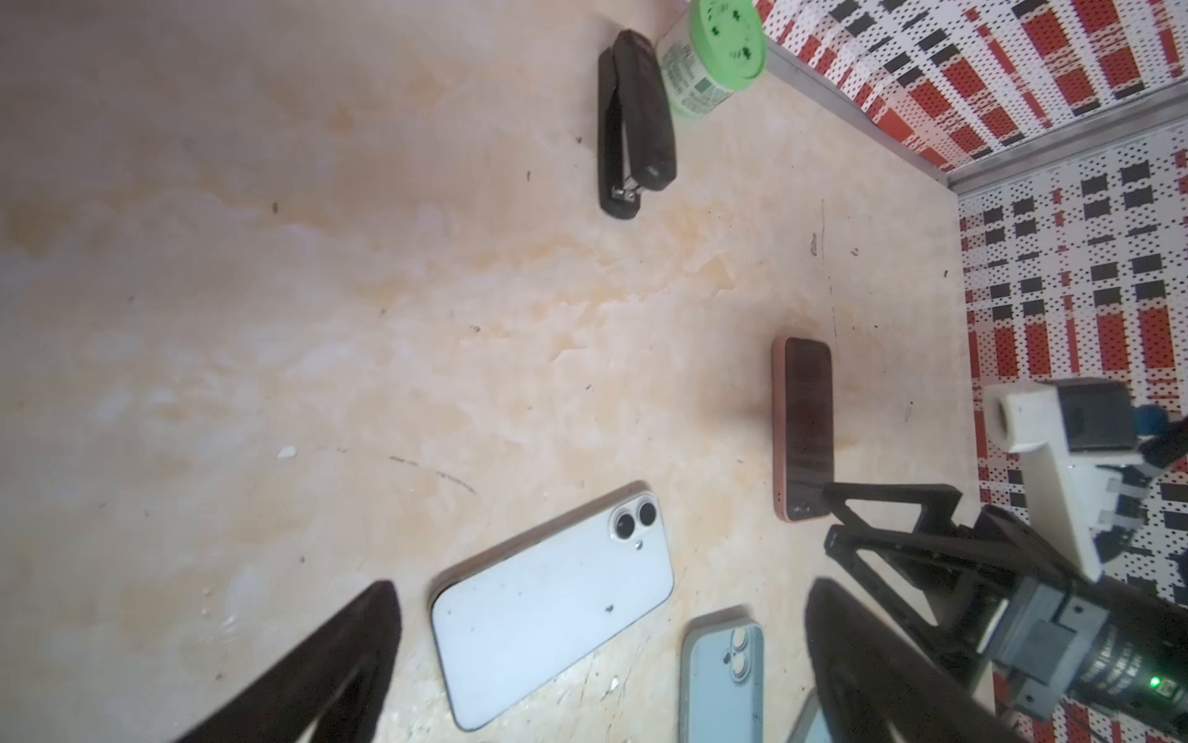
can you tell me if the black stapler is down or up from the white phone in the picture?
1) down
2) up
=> 2) up
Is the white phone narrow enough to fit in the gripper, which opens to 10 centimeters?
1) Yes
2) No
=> 1) Yes
